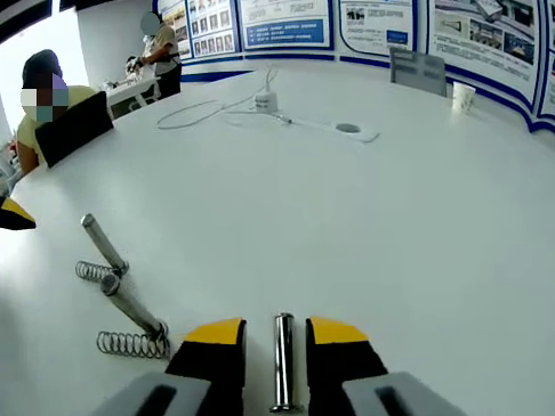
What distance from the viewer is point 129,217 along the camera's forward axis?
8.76 inches

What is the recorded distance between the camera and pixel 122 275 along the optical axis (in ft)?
0.535

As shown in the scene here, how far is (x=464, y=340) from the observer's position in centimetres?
10.2

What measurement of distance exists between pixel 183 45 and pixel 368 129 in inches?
157.25

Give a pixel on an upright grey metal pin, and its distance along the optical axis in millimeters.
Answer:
(281, 360), 107 millimeters

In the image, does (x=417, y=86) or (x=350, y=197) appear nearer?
(x=350, y=197)

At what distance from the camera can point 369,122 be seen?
386 millimetres

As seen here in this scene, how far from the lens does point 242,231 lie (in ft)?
0.649

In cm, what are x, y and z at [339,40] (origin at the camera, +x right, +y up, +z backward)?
(55.3, 149.1, -170.3)

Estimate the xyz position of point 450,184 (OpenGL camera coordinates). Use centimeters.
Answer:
(20.7, 2.8, -23.2)

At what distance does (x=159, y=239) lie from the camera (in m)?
0.195

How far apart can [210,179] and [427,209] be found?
0.768ft

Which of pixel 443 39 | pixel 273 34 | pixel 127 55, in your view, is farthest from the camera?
pixel 127 55

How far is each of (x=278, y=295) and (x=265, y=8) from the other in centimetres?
277.9

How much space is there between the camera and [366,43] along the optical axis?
158.0 centimetres

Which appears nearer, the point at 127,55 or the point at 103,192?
the point at 103,192

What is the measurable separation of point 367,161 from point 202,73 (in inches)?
146.03

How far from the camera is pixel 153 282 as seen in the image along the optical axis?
0.524 ft
